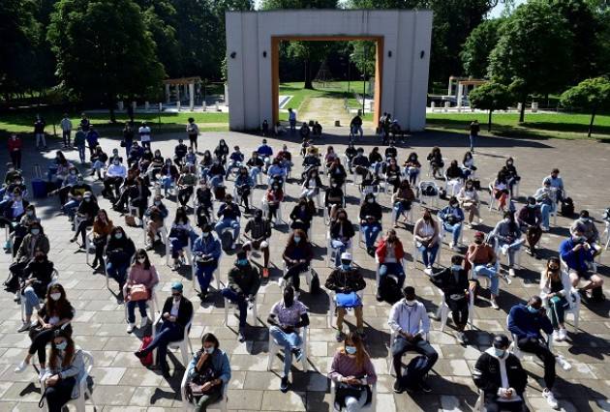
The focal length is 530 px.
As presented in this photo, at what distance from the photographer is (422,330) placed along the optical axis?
755 centimetres

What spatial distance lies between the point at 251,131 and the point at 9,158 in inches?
528

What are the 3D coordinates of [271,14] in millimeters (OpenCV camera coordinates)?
(-1976, -11367, 31328)

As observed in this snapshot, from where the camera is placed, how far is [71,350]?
21.7 ft

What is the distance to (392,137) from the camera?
2959 centimetres

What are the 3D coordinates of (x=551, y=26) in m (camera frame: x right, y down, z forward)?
(15.60, -11.37, 33.53)

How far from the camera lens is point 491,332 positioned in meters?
8.78

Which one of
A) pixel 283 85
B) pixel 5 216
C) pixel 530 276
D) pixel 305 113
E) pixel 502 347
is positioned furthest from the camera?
pixel 283 85

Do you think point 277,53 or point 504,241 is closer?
point 504,241

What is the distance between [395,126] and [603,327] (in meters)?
19.6

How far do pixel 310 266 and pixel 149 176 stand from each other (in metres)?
9.92

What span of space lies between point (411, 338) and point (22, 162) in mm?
22422

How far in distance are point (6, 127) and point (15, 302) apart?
32.2m

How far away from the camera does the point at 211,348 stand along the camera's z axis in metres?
6.50

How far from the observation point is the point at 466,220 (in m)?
15.0

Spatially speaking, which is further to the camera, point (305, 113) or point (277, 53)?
point (305, 113)

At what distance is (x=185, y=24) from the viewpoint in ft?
239

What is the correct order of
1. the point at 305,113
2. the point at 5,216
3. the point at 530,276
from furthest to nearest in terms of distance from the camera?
the point at 305,113, the point at 5,216, the point at 530,276

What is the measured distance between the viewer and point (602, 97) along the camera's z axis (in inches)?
1156

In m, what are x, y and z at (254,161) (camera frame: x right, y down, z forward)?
(-1.79, -1.58, 18.62)

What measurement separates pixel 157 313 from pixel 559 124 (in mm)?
35827

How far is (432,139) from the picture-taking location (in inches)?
1190

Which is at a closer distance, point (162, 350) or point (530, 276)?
point (162, 350)
